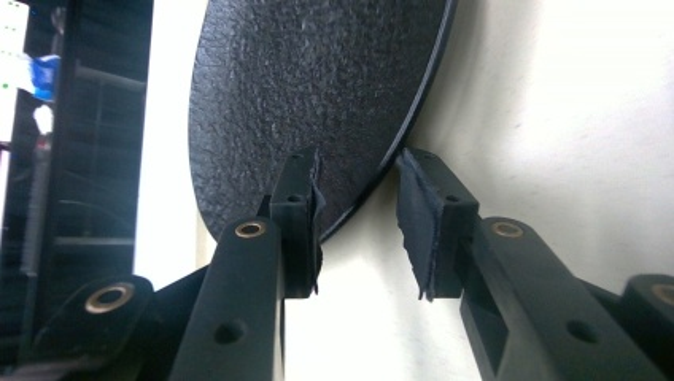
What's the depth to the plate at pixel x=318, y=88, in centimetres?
Around 17.3 cm.

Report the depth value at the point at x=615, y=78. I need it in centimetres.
Roughly 9.0 cm from the viewpoint.

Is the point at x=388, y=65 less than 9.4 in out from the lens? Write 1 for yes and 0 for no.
1

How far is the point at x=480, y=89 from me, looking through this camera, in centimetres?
It's 11.8 cm away.

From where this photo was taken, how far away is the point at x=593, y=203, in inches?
I'd say 3.6 in.

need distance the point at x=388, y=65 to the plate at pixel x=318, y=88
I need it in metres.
Somewhere around 0.050 m.

